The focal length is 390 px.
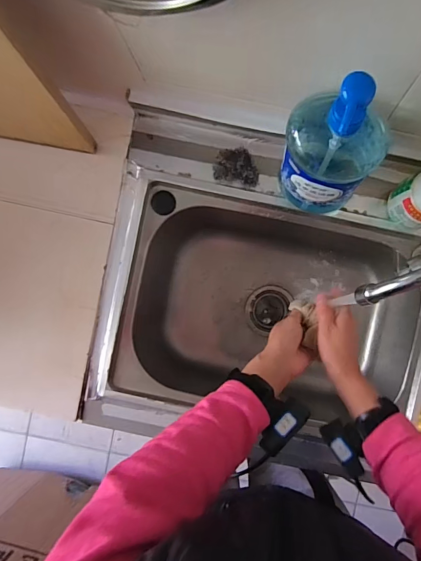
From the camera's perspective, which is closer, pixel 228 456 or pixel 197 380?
pixel 228 456

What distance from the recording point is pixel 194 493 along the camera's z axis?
36.4 centimetres

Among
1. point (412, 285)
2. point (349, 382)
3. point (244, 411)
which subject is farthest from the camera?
point (349, 382)

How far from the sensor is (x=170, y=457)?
0.369 m

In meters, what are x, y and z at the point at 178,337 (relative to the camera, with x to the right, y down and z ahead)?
(-0.064, 0.121, 0.810)

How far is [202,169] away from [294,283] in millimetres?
303

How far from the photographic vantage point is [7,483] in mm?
1260

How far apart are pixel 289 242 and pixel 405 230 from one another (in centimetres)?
24.8

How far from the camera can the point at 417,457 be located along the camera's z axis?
1.228ft

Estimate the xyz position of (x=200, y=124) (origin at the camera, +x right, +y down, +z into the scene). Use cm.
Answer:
(-1.1, -24.5, 64.0)

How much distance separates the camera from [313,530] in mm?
285

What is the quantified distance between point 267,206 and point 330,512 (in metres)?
0.451

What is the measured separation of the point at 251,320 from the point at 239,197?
28.5 cm

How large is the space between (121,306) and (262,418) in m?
0.326

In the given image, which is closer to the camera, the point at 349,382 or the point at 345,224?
the point at 349,382

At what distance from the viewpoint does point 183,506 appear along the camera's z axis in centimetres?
35.2

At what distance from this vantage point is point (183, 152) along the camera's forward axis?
65.2 cm

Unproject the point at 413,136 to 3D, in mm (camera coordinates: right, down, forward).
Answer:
(285, -199, 528)

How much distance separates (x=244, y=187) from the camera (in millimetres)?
635

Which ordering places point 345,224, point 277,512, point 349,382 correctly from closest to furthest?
point 277,512 → point 349,382 → point 345,224

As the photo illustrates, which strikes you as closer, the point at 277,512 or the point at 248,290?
the point at 277,512

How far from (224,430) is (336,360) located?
0.573 ft

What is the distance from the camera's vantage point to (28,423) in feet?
4.732
